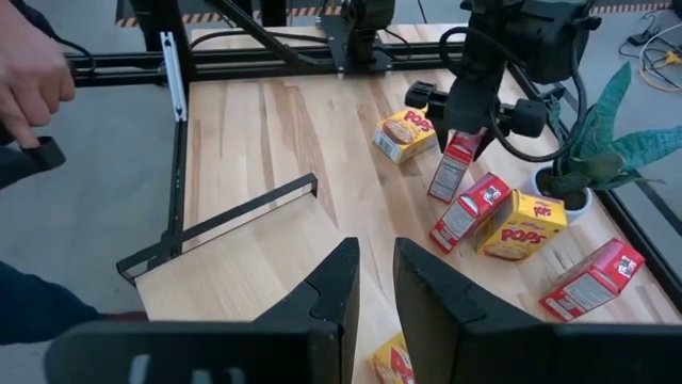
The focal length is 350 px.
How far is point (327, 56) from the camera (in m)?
0.765
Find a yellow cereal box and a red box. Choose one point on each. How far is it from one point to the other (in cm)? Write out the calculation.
Yellow cereal box: pixel (526, 222), depth ≈ 45.8 cm
Red box: pixel (595, 281), depth ≈ 41.3 cm
Offset across the image ≈ 9.0 cm
Depth offset = 45.8 - 41.3 = 4.5 cm
Total distance = √(offset across the image² + depth offset²) = √(9.0² + 4.5²) = 10.1 cm
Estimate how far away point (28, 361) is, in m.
1.098
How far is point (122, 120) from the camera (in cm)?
168.8
